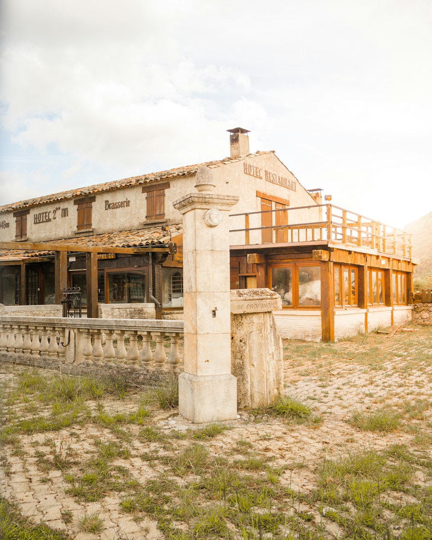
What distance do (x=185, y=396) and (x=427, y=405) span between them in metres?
3.36

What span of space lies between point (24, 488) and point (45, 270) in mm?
17644

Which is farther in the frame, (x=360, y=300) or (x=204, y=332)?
(x=360, y=300)

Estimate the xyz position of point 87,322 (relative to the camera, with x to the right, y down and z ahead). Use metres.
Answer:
(-2.03, 0.82, 7.18)

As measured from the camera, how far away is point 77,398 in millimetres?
5879

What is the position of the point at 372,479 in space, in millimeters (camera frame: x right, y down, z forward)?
(1217, 1631, 3527)

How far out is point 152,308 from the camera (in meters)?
15.0

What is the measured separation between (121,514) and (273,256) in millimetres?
13595

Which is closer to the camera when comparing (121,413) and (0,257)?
(121,413)

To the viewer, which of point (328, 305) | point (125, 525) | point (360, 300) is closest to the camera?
point (125, 525)

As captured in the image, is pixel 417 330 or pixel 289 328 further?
pixel 417 330

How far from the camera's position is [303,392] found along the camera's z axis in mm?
7117

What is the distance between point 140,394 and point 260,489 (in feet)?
10.9

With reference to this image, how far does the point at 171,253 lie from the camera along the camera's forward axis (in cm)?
1527

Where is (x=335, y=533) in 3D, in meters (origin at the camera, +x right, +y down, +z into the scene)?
(0.73, 1.61, 2.77)

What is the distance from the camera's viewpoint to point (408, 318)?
23203mm

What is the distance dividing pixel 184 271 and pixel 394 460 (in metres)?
2.91

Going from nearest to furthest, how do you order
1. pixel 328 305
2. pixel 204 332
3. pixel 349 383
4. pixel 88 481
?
pixel 88 481, pixel 204 332, pixel 349 383, pixel 328 305

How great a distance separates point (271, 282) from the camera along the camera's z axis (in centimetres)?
1628

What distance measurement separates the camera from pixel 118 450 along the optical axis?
4102 millimetres

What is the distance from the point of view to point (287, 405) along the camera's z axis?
555 centimetres

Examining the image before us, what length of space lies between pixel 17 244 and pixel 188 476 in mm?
9053

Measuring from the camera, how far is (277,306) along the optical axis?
5.77 meters
